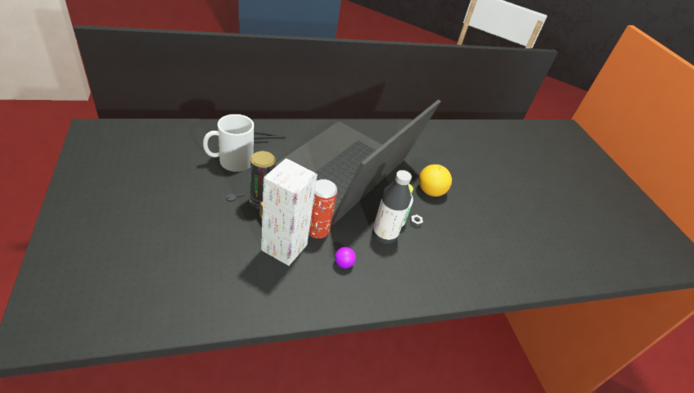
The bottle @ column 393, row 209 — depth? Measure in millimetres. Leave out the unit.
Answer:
922
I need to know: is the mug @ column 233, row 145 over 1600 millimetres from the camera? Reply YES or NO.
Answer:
NO
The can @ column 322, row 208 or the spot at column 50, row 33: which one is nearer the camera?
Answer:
can @ column 322, row 208
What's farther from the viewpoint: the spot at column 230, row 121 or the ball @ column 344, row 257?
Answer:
spot at column 230, row 121
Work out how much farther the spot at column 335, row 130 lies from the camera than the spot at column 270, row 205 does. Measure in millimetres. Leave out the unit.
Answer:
430
